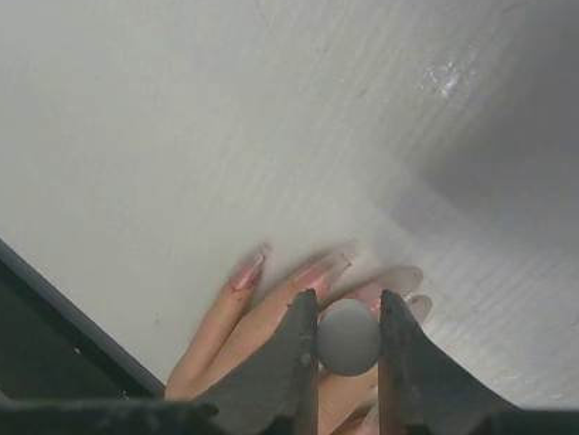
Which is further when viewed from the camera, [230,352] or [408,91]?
[230,352]

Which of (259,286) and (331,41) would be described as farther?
(259,286)

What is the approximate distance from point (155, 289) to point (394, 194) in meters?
0.139

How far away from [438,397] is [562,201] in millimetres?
83

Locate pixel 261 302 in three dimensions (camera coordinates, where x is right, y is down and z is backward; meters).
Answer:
(-0.010, 0.032, -0.207)

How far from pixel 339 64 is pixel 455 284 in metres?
0.074

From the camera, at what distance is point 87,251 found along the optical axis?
0.277 meters

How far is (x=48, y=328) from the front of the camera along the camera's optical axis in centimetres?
33.9

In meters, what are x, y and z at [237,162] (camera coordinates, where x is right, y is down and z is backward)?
(-0.017, -0.019, -0.194)

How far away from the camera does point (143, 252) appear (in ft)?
0.822

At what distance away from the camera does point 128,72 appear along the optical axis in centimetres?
20.3

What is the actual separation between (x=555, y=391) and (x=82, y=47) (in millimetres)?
201

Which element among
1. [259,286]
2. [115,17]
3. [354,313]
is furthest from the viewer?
[259,286]

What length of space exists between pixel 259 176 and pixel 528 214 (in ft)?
0.293

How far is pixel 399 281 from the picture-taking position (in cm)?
17.6

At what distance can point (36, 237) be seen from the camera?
0.298 meters

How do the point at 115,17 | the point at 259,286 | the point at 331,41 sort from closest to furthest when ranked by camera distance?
the point at 331,41 < the point at 115,17 < the point at 259,286

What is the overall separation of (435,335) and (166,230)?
0.385ft

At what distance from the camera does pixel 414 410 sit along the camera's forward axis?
0.231 feet

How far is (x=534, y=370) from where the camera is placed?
0.537ft

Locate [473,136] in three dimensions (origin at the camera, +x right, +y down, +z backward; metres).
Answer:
(0.048, -0.021, -0.141)

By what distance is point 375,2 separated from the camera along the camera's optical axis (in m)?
0.141

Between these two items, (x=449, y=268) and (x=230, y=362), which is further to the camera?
(x=230, y=362)
